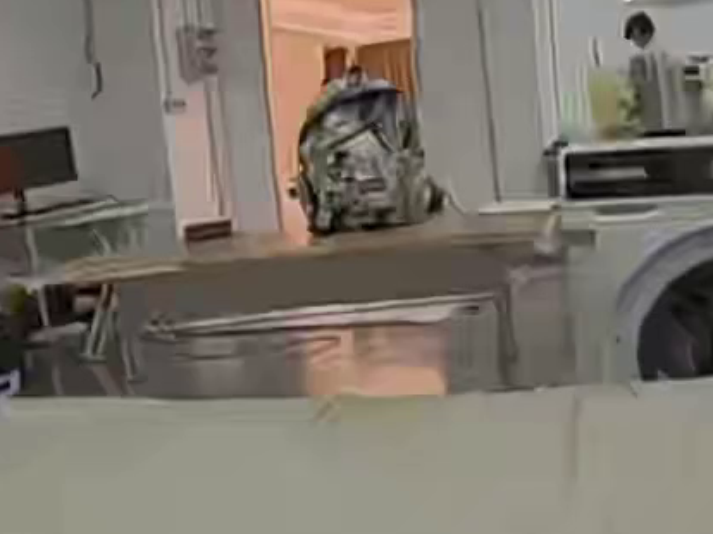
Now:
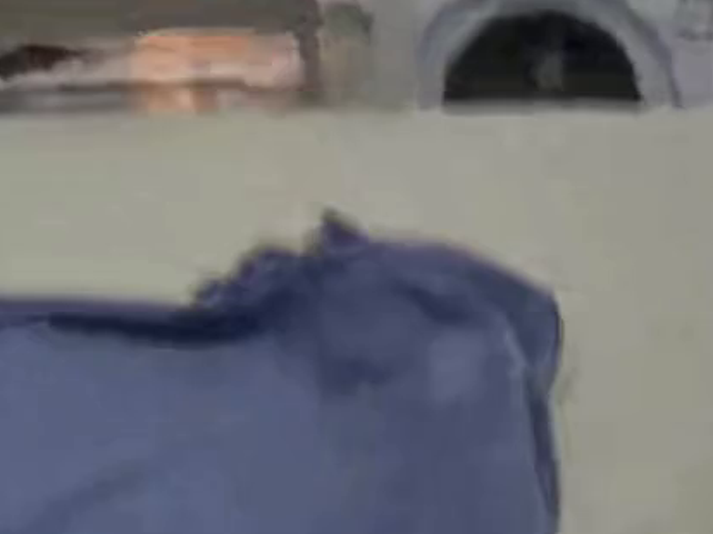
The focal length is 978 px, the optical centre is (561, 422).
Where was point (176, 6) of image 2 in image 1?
[378, 282]
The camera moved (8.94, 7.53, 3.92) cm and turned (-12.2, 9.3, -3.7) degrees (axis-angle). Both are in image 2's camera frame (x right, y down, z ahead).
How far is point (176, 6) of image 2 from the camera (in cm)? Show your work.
In image 1: (378, 282)
Lens distortion: too large to triangulate
Estimated depth ≈ 139.7 cm
